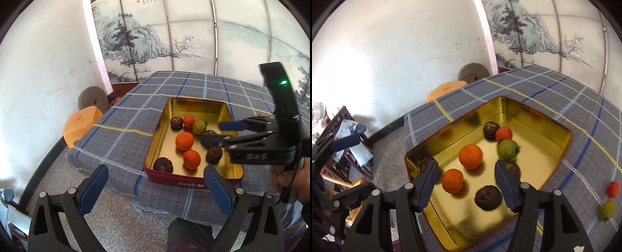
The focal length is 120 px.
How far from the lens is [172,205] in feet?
0.603

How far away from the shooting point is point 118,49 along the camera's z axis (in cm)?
119.4

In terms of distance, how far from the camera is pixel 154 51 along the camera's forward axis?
3.608ft

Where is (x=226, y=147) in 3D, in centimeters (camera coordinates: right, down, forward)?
(7.9, 1.8, 11.5)

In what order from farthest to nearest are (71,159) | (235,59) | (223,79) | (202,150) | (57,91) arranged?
(57,91) > (235,59) > (223,79) > (71,159) > (202,150)

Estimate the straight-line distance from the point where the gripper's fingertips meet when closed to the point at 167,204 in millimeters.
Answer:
117

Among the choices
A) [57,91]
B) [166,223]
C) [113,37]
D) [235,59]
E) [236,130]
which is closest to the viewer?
[236,130]

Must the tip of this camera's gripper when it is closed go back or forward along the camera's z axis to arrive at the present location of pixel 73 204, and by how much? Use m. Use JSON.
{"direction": "back", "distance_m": 0.081}

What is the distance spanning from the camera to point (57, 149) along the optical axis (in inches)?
43.55

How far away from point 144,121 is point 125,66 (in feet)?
4.392

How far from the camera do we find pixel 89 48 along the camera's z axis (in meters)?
1.168

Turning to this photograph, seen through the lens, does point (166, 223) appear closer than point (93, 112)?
Yes

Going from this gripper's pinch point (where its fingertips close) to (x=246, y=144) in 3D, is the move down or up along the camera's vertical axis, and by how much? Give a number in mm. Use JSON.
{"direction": "up", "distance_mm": 20}

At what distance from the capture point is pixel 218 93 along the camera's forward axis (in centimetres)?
43.9

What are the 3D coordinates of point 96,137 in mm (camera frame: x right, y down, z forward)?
(-182, 20, 335)

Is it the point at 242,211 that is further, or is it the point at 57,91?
the point at 57,91

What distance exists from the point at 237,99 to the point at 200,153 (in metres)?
0.333

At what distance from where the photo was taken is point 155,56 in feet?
3.724

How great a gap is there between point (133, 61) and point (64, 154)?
143.7 cm

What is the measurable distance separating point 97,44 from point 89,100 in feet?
2.691

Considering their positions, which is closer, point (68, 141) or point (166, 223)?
point (166, 223)

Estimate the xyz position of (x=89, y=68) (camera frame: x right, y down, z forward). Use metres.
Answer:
(-0.919, -0.873, 1.317)

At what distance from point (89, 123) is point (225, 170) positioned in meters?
0.769

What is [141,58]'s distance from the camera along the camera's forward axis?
1209 millimetres

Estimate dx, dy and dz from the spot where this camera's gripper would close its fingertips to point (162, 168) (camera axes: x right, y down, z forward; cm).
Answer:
(1.3, 3.4, 7.9)

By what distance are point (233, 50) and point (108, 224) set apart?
5.329 feet

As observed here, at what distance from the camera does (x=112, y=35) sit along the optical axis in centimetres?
104.9
